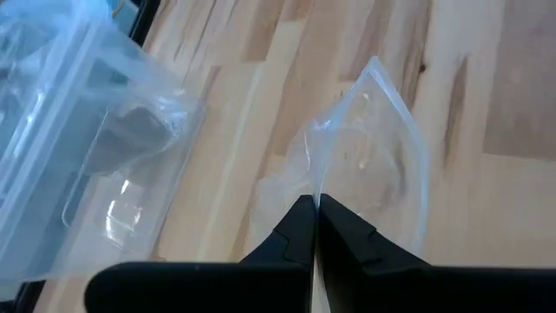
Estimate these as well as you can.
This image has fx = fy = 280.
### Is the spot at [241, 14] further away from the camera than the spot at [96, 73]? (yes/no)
yes

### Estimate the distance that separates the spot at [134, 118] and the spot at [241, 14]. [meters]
0.203 meters

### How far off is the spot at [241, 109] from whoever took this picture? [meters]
0.323 meters

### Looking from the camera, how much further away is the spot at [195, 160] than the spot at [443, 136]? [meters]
0.116 meters

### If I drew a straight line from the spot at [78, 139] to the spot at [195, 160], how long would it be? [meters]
0.123 meters

